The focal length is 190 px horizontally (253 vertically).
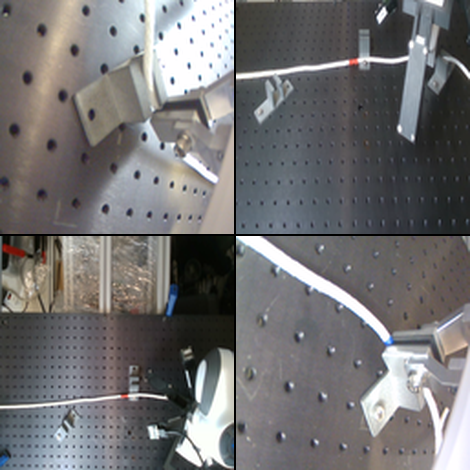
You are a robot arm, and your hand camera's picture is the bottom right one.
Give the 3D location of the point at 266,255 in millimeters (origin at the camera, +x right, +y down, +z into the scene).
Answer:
(-52, -45, 105)

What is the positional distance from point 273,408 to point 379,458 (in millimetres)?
101

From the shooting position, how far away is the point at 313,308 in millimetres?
125

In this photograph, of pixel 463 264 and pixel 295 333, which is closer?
pixel 295 333

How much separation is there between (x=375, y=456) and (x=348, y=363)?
0.069 meters

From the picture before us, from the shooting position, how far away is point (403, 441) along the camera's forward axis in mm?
184

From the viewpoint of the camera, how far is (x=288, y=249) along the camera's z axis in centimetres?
11.4

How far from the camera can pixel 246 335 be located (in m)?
0.100

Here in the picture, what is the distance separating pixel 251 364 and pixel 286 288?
4.1 cm

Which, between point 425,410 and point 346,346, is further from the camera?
point 425,410

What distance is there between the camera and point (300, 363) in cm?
12.0

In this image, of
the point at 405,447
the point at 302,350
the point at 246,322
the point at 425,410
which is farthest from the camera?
the point at 425,410

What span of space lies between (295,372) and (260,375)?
2.2cm

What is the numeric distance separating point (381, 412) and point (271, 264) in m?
0.115

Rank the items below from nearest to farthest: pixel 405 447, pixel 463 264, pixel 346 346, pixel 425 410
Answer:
pixel 346 346 < pixel 405 447 < pixel 425 410 < pixel 463 264

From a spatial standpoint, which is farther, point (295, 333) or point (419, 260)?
point (419, 260)

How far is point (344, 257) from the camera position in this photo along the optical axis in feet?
0.461

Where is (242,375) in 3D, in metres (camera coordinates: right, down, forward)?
(-0.062, 0.009, 0.098)

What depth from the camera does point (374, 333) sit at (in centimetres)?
15.8

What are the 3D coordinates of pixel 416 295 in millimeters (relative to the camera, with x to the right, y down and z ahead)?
(68, -47, 196)

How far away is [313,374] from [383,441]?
0.083 m

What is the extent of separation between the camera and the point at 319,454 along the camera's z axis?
0.128m

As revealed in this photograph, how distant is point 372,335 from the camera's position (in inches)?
6.17
